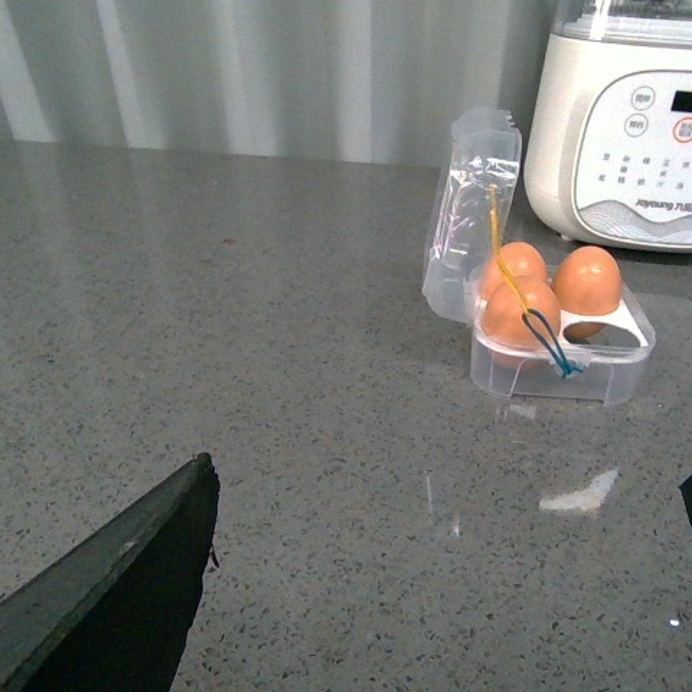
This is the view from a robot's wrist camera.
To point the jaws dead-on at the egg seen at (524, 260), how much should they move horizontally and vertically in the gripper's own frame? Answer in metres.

right 0.065 m, down 0.052 m

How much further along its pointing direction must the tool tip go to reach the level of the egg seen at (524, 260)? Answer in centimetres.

24.4 cm

